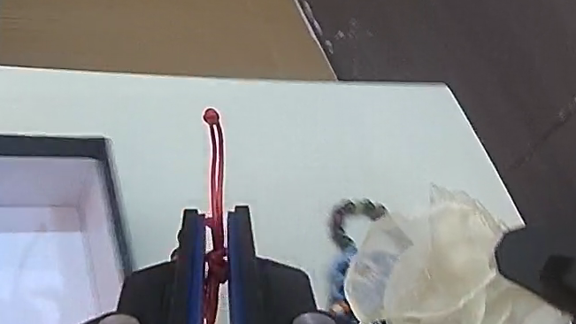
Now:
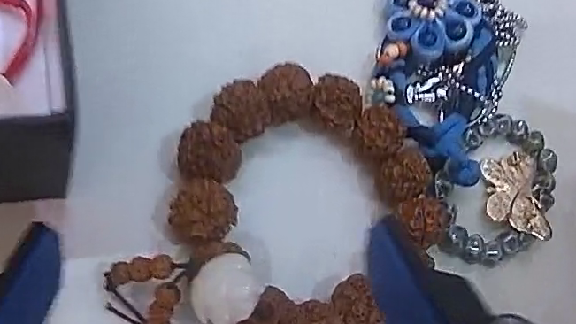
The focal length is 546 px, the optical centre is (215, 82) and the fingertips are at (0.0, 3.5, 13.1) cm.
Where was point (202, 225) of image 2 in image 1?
out of view
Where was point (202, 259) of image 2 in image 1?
out of view
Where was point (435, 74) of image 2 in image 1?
[368, 323]
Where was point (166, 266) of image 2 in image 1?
out of view
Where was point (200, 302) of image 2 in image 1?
out of view
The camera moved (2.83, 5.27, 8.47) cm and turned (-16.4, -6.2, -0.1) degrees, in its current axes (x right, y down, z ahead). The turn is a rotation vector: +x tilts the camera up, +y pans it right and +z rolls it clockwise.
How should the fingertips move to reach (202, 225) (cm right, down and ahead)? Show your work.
In image 1: out of view, so can't triangulate
Estimated depth ≈ 14.8 cm
Right of the camera = (x - centre x) * depth / focal length = (202 - 215) * 14.8 / 546 = -0.4 cm
Down from the camera = (y - centre y) * depth / focal length = (225 - 82) * 14.8 / 546 = 3.9 cm
Offset = (right, down, depth) - fingertips = (-0.4, 3.9, 14.8) - (0.0, 3.5, 13.1) = (-0.4, 0.4, 1.7) cm
Is that point where the fingertips would close? no
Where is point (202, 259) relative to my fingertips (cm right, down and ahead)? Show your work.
In image 1: out of view, so can't triangulate
Estimated depth ≈ 14.5 cm
Right of the camera ≈ -0.4 cm
Down from the camera ≈ 4.9 cm
Offset = (right, down, depth) - fingertips = (-0.4, 4.9, 14.5) - (0.0, 3.5, 13.1) = (-0.4, 1.4, 1.4) cm
Is that point where the fingertips would close? maybe
